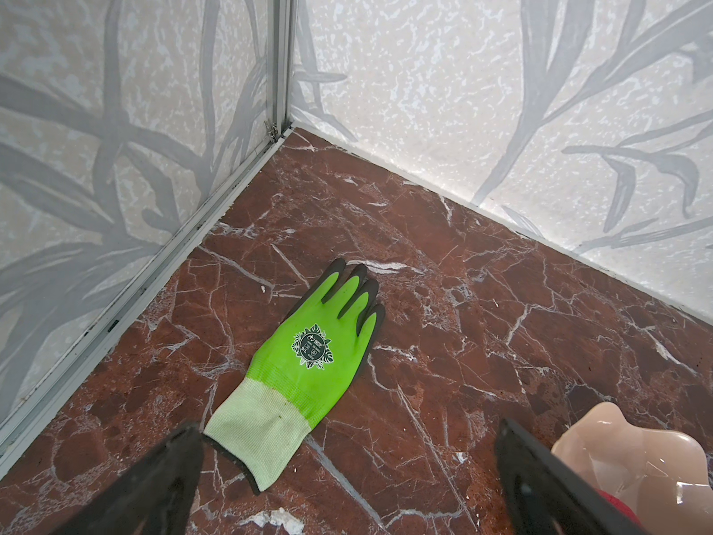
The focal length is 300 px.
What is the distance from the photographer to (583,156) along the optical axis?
1.488ft

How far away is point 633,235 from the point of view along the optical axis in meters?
0.513

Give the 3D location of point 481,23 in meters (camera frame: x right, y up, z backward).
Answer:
(0.158, 0.288, -0.382)

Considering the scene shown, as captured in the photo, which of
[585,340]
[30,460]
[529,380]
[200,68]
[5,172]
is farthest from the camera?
[585,340]

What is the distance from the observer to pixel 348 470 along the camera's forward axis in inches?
11.51

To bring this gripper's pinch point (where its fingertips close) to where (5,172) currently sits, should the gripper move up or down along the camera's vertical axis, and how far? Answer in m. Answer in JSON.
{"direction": "up", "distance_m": 0.115}

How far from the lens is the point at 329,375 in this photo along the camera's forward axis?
0.318 m

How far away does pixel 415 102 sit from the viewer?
18.69 inches

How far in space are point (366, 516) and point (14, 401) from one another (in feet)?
1.169

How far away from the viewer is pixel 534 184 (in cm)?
50.6

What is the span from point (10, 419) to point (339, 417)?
0.322m

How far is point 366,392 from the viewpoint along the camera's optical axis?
333mm

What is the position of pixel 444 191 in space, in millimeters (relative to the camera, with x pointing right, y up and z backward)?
(156, 126, -539)

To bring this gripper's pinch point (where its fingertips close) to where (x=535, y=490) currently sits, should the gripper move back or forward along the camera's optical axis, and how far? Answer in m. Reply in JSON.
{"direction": "back", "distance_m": 0.019}

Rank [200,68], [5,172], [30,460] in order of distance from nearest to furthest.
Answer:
1. [5,172]
2. [30,460]
3. [200,68]

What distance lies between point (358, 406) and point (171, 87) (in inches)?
15.02

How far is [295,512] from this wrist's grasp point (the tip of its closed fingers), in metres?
0.236

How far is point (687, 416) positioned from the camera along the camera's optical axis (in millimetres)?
426

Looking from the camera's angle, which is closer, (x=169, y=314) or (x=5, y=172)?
(x=5, y=172)

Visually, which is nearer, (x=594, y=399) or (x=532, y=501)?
(x=532, y=501)

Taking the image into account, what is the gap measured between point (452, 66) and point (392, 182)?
0.174 metres

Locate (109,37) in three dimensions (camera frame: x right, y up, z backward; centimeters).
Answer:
(-20.4, 17.8, -24.1)

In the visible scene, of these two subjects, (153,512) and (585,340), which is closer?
(153,512)

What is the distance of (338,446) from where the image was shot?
300 millimetres

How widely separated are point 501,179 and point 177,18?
49.0 cm

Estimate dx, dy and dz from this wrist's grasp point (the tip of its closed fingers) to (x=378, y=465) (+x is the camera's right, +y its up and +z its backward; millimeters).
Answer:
(25, -134, -207)

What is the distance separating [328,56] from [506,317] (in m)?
0.455
